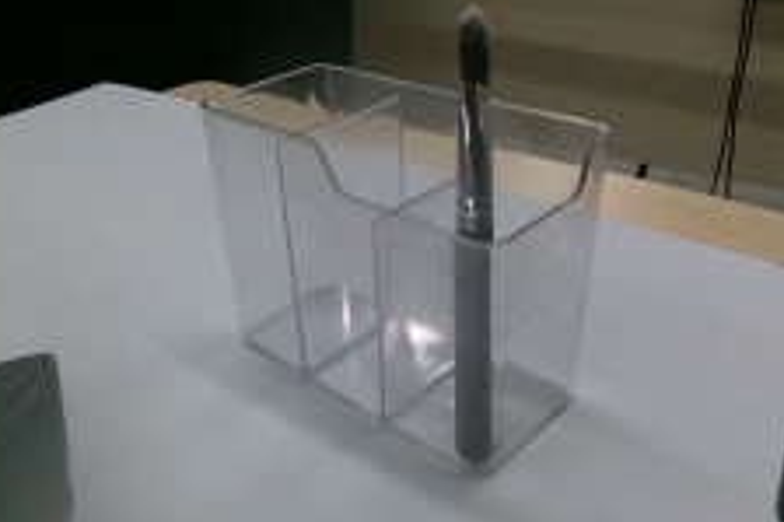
Confirm or deny: the organizer is wider than 8.4 cm. Return a boolean. True
Work out how far the organizer is from the camera's viewpoint. Give it in centimeters. Just the number. 25.0
